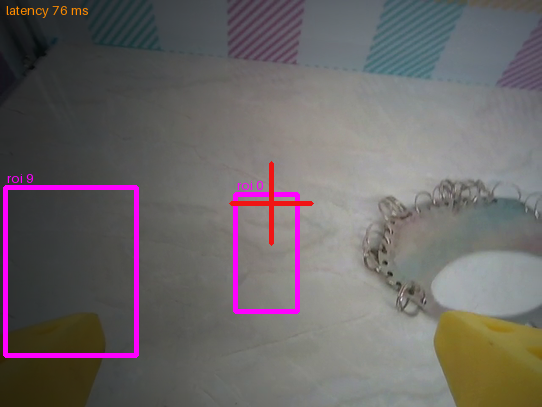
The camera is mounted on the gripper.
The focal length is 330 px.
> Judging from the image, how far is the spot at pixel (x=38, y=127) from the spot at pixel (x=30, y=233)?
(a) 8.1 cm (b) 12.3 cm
(b)
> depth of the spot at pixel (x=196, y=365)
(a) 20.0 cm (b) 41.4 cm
(a)
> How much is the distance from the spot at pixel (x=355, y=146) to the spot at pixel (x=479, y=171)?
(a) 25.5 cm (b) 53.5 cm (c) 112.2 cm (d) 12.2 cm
(d)
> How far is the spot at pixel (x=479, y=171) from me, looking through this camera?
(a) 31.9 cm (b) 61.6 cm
(a)
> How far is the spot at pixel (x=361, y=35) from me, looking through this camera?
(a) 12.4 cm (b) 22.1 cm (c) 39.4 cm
(c)
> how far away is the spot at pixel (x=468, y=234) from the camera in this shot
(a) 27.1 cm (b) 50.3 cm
(a)
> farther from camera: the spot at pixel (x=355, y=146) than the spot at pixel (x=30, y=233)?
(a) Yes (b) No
(a)
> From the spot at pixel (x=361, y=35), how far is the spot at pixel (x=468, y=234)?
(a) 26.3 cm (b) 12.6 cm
(a)
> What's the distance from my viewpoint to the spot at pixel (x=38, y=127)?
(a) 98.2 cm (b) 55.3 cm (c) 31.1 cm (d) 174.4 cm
(c)
